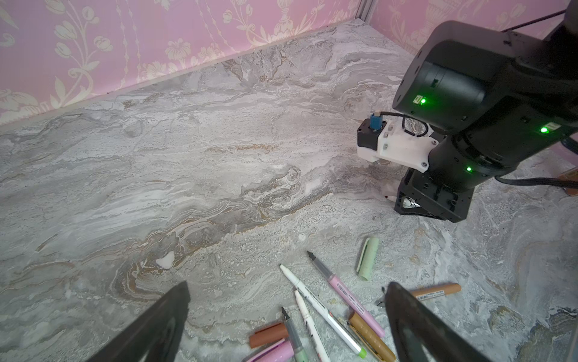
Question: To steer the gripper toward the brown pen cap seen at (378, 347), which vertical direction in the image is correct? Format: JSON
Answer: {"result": "down"}

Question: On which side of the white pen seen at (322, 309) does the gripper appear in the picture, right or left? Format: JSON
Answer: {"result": "left"}

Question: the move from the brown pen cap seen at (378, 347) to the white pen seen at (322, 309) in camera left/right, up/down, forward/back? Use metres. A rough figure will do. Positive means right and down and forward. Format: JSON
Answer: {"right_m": -0.06, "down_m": -0.03, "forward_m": 0.01}

